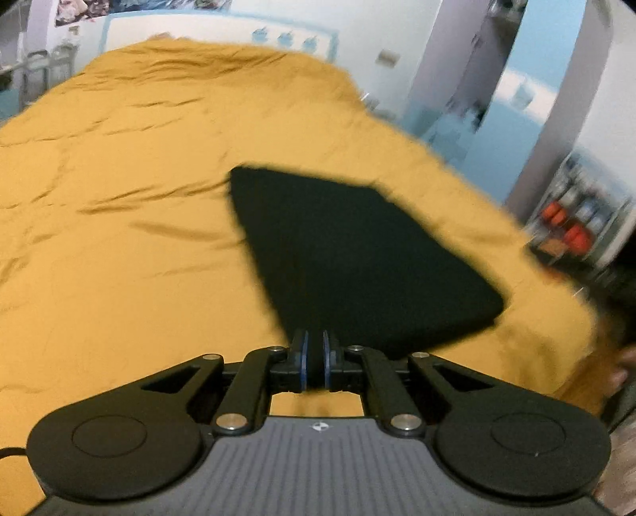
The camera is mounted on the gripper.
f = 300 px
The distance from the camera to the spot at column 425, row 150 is 1.059 metres.
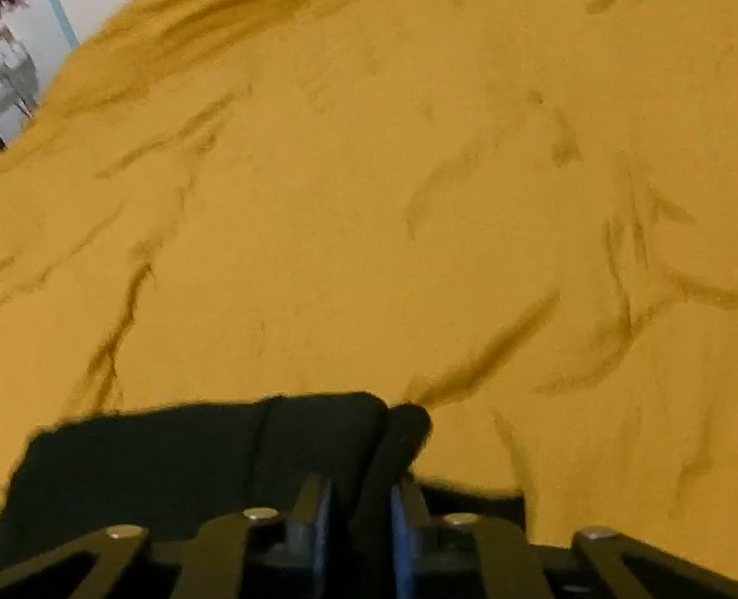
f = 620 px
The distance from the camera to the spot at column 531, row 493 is 0.191 metres.
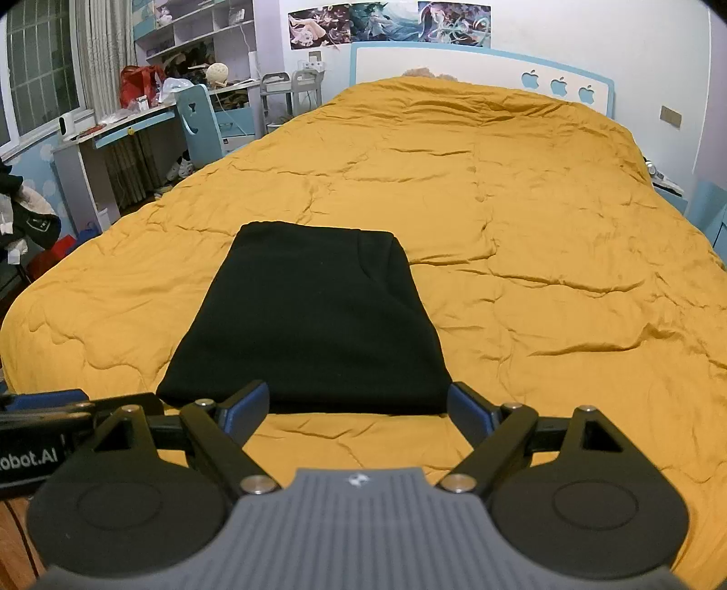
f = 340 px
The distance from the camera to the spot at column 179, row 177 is 2.279 metres.
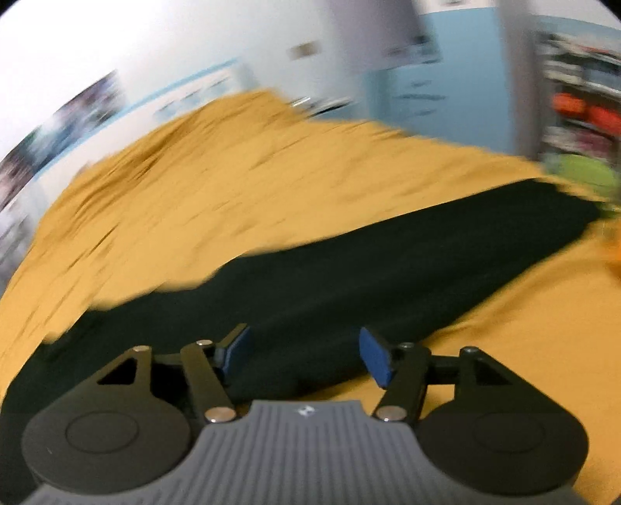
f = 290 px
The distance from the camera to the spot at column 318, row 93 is 1.752 metres.
